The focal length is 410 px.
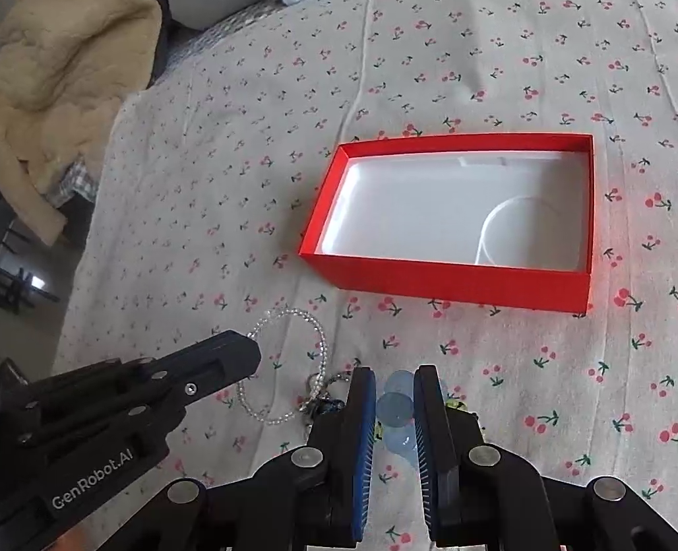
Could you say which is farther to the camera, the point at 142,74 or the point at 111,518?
the point at 142,74

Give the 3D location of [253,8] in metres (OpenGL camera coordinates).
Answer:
(-0.193, 0.538, -0.688)

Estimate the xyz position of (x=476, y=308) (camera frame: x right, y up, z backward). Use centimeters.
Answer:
(8.6, -2.1, -24.5)

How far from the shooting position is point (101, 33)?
2.295 ft

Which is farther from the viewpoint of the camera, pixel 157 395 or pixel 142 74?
pixel 142 74

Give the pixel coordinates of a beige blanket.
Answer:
[64, 54]

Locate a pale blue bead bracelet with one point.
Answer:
(398, 405)

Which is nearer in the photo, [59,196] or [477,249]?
[477,249]

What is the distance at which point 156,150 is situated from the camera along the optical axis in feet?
1.95

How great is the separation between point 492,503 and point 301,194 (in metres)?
0.32

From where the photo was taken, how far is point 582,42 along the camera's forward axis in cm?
27.8

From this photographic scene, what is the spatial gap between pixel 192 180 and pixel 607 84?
1.503 feet

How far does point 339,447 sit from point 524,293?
0.16 metres

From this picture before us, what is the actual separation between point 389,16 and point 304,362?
373 millimetres

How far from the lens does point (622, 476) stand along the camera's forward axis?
156mm

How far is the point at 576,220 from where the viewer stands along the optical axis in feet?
0.64

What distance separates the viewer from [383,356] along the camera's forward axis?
0.858 feet

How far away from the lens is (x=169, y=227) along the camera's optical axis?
457 millimetres

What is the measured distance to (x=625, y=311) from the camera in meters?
0.19
